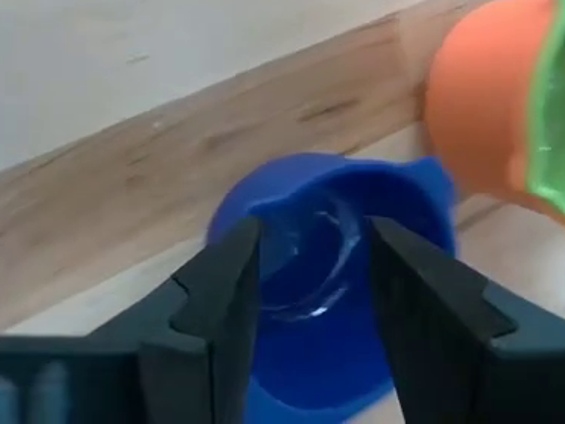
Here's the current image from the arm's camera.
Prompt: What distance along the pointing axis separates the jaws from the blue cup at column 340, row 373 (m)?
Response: Something like 0.027 m.

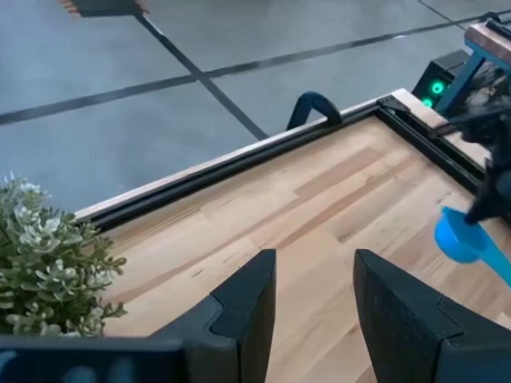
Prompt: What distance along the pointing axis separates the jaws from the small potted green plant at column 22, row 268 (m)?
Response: Something like 0.069 m.

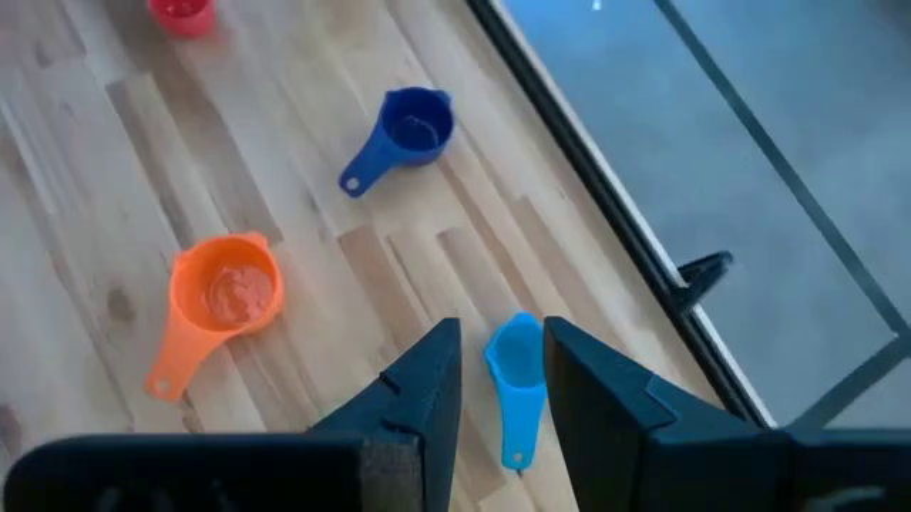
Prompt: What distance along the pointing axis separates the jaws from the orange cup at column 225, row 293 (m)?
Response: Something like 0.297 m.

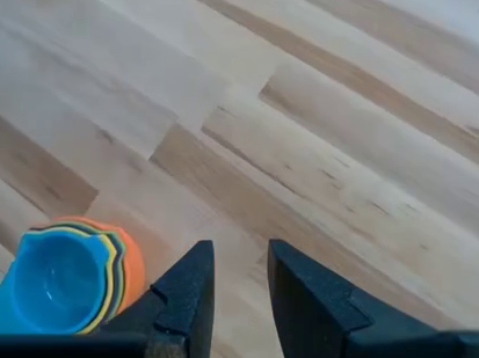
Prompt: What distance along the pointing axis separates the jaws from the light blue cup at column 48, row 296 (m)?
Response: Something like 0.118 m.

